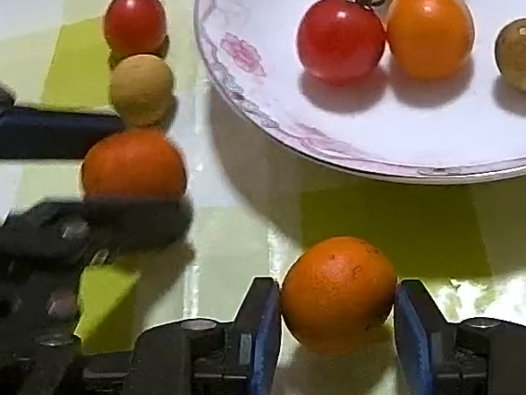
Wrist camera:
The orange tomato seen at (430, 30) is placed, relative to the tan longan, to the right in this shot.
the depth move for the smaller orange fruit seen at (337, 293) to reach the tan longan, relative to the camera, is farther
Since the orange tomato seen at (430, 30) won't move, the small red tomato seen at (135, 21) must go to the right in the image to meet it.
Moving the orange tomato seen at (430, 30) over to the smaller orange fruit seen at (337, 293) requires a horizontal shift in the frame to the left.
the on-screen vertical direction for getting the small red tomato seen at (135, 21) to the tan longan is down
